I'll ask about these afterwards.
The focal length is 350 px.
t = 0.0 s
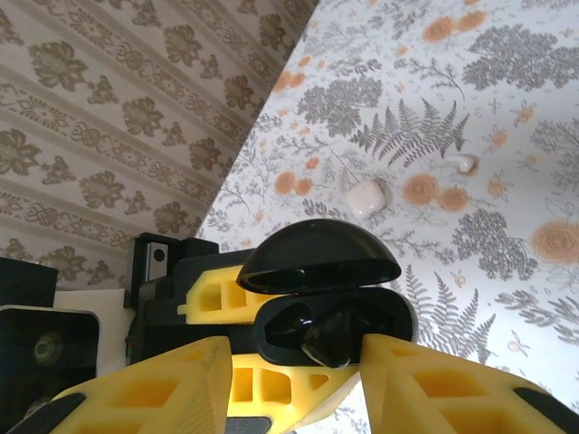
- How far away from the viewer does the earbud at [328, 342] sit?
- Approx. 0.091 m
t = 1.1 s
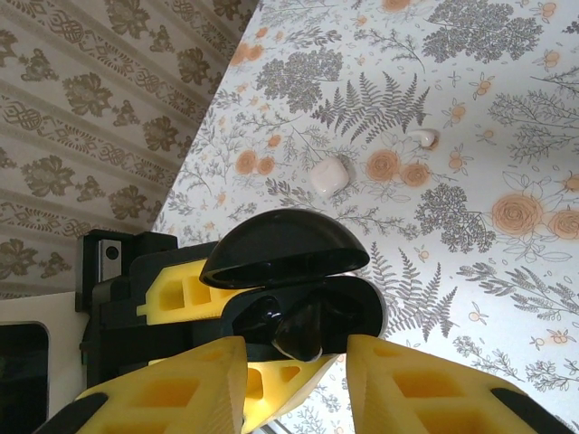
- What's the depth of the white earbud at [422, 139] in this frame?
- Approx. 0.394 m
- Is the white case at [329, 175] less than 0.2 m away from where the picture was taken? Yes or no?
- No
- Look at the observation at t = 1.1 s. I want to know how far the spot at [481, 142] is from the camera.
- Approx. 0.363 m
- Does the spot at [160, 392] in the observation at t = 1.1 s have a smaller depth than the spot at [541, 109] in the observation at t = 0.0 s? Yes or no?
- Yes
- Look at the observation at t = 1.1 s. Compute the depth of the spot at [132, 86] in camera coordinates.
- Approx. 0.593 m
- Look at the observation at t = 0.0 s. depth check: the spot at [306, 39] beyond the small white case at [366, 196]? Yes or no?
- Yes
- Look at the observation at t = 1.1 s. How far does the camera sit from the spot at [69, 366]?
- Approx. 0.137 m
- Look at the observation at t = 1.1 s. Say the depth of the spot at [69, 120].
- Approx. 0.540 m
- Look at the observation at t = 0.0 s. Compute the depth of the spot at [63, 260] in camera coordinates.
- Approx. 0.583 m
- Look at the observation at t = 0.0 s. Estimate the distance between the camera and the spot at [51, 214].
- Approx. 0.552 m
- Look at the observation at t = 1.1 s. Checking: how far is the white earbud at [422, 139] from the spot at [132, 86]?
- Approx. 0.480 m
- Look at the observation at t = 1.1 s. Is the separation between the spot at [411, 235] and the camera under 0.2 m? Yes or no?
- No
